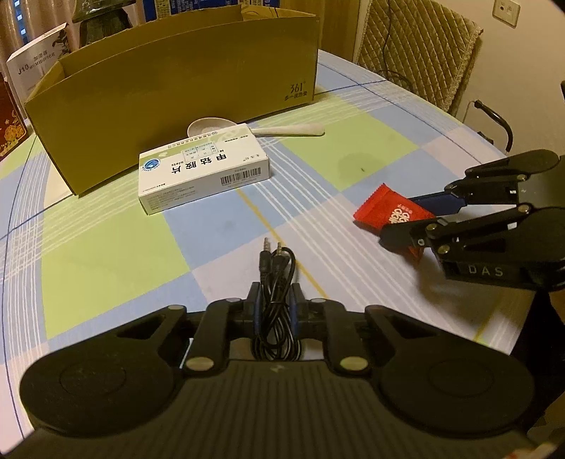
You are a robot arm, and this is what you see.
> Where in the image can you see the desk? Answer "unknown" if you can't see it.
117,254
> How far is the point at 467,145 from where the picture was taken (cm)? Digits only.
30.5
> At which pixel can you see an open cardboard box, and how far away, in cm? Answer "unknown" if you can't see it.
170,88, 22.1 cm
> From this vantage point, how far off is the point at 161,69 (cm)? Digits only.
20.0
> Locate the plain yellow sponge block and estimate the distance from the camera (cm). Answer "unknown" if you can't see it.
unknown
